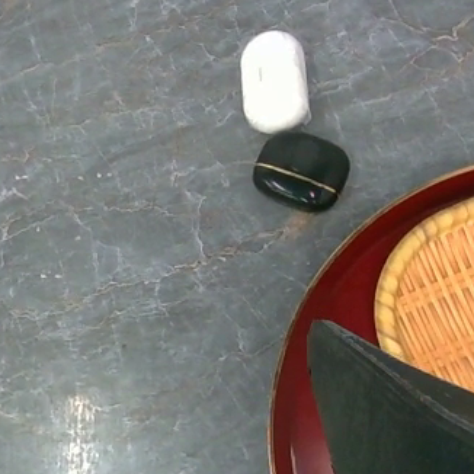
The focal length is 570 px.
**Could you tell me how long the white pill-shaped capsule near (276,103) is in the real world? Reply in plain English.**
65 mm.

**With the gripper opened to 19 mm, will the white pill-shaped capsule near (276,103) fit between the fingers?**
no

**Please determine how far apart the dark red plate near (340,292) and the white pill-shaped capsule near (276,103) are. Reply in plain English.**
Best guess: 119 mm.

